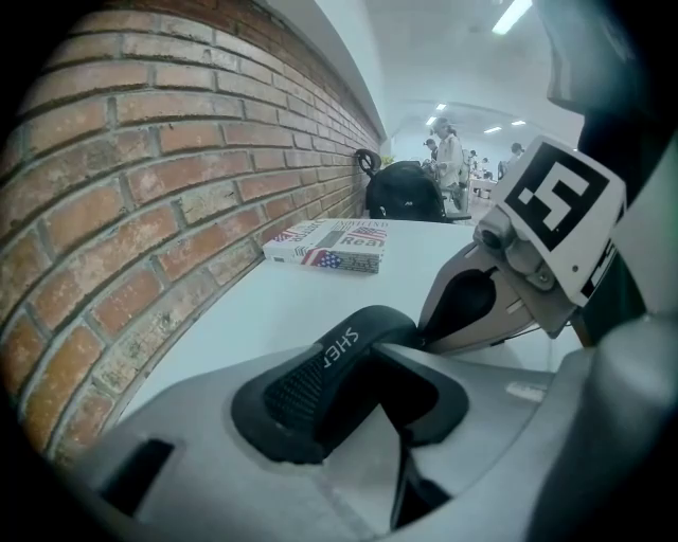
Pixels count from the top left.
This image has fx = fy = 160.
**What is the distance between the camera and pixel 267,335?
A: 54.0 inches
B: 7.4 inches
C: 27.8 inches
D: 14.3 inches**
B: 7.4 inches

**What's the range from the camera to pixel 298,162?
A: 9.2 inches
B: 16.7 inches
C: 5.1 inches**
B: 16.7 inches

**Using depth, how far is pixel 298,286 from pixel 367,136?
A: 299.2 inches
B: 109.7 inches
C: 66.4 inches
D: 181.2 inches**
C: 66.4 inches

